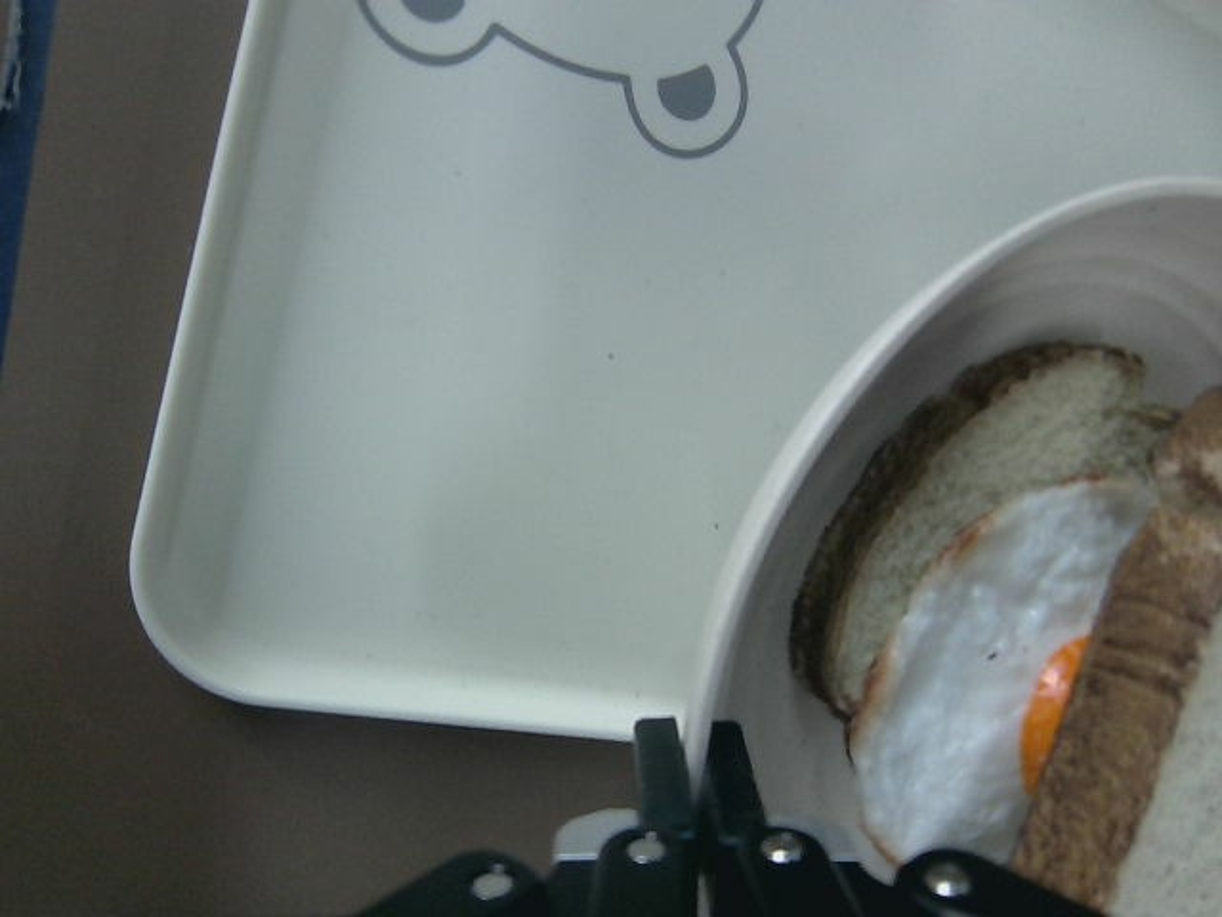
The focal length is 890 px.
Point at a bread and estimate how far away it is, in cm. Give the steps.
Location: (1041, 415)
Edges: (790, 638), (1134, 356)
Apparent size = √((1134 − 790)² + (638 − 356)²) = 445 px
Actual size ≈ 9.5 cm
Depth = focal length × actual size ÷ apparent size = 890 × 9.5 ÷ 445 = 19.0 cm
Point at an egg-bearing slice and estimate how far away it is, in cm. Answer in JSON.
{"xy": [1012, 593], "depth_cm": 18.3}
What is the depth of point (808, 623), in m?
0.189
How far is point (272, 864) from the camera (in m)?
0.228
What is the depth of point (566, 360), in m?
0.234
